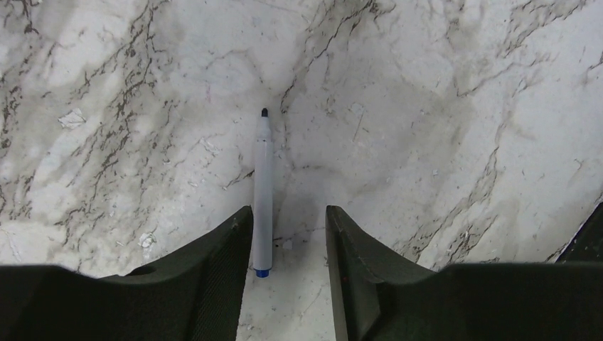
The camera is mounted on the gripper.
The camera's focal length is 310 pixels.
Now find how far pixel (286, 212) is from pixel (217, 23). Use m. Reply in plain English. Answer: The distance is about 0.102 m.
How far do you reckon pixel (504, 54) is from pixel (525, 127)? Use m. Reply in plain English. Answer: roughly 0.044 m
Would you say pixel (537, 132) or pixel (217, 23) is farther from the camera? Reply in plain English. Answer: It would be pixel (537, 132).
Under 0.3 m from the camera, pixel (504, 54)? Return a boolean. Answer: true
